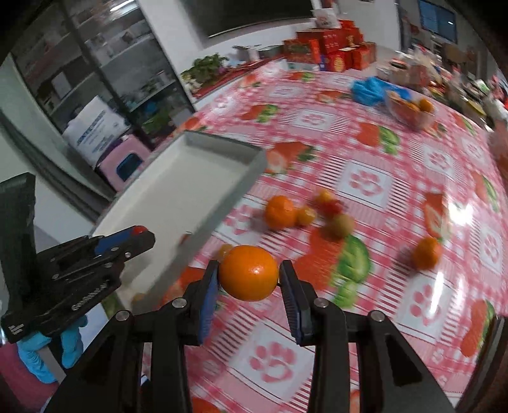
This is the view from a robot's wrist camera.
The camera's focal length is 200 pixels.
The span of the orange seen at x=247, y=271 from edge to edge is 3.3 cm.
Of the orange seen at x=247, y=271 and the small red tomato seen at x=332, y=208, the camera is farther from the small red tomato.
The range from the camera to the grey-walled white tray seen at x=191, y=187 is 31.4 cm.
